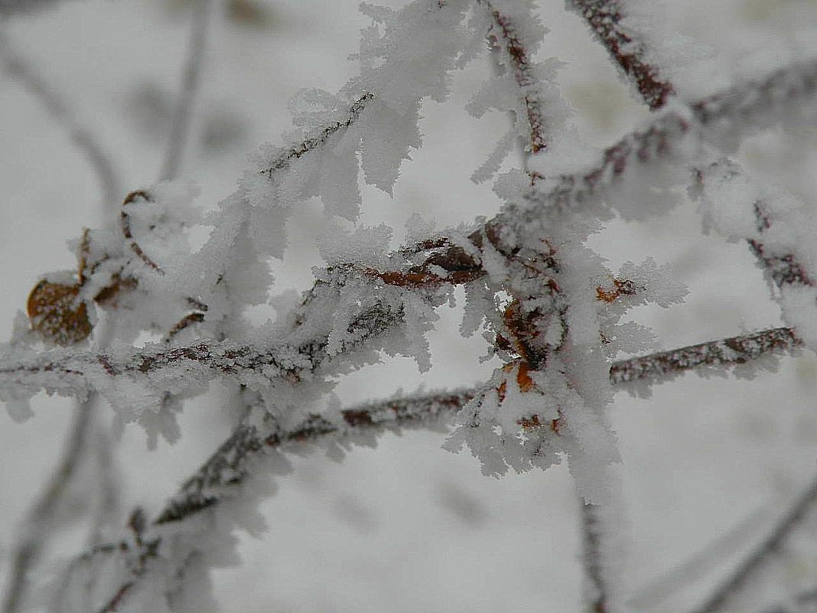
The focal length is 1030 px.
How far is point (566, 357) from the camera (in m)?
0.119
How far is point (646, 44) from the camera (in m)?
0.111
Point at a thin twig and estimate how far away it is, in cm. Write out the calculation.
Position in the image: (317, 136)
Edges: (265, 174), (373, 97)
Size in pixels = √((373 - 265)² + (174 - 97)²) = 133 px
Physical size ≈ 1.7 cm
Distance from the camera = focal length × physical size / size in pixels = 1030 × 1.7 / 133 = 13.2 cm
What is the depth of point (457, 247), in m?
0.119
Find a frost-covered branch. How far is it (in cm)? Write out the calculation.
Position in the image: (445, 406)
Edges: (161, 514), (789, 333)
Size in pixels = √((789 - 161)² + (514 - 333)²) = 654 px
Physical size ≈ 10.0 cm
Distance from the camera = focal length × physical size / size in pixels = 1030 × 10.0 / 654 = 15.7 cm
